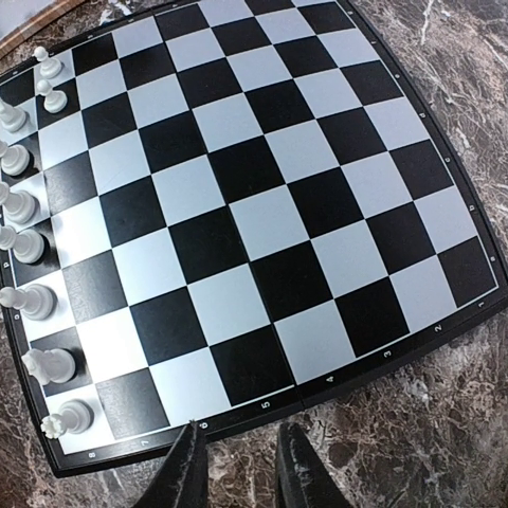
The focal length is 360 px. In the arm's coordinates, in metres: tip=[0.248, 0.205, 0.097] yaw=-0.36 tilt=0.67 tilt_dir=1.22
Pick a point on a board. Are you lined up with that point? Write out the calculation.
Board: at (228, 212)
Spot straight below the gripper: (243, 397)
Offset right in the image ≈ -0.007 m
Offset up in the image ≈ 0.092 m
Image right, in the arm's axes = (cos(yaw), sin(yaw)) = (cos(-0.36), sin(-0.36)) = (0.936, -0.352)
Image up, in the arm's axes = (-sin(yaw), cos(yaw)) = (0.352, 0.936)
Move = offset right · image right + offset up · image up = -0.007 · (0.936, -0.352) + 0.092 · (0.352, 0.936) = (0.026, 0.089) m
Target = tip + move = (0.248, 0.205) + (0.026, 0.089) = (0.274, 0.294) m
Distance to move = √(0.026² + 0.089²) = 0.093 m
Lined up (within 0.02 m)? 0.093 ≥ 0.02, so no
